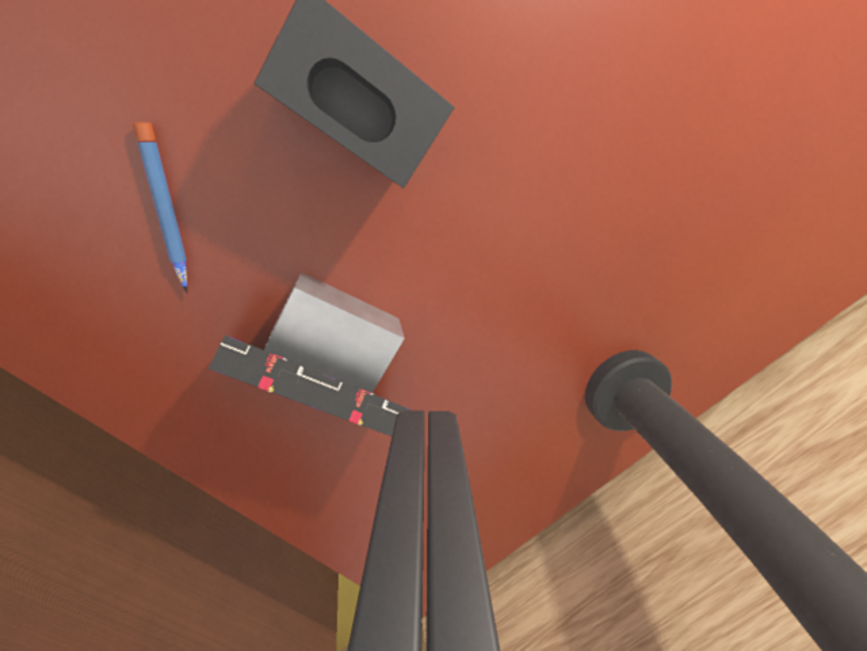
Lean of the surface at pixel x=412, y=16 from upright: 90 degrees
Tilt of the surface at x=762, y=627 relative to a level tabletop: 90 degrees
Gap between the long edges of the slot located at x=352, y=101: 29 mm
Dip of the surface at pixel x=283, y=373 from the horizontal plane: 28 degrees
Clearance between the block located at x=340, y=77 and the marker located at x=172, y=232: 85 mm
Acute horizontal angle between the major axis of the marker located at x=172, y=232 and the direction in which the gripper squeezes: 88 degrees
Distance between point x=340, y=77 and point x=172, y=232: 168 mm
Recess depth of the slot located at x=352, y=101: 32 mm
